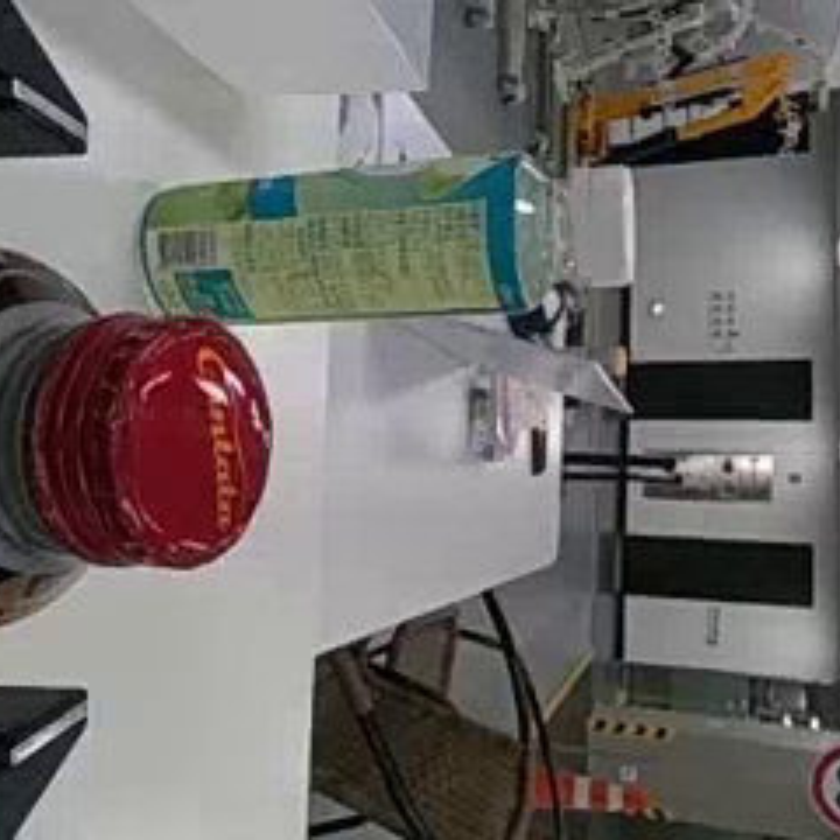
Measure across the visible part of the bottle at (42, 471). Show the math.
Real size ≈ 5.6 cm
Edge pixels: (40, 607), (47, 271)
Size in pixels = √((47 − 40)² + (607 − 271)²) = 336 px
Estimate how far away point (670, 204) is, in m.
8.583
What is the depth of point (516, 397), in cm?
127.5
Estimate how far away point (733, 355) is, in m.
8.180
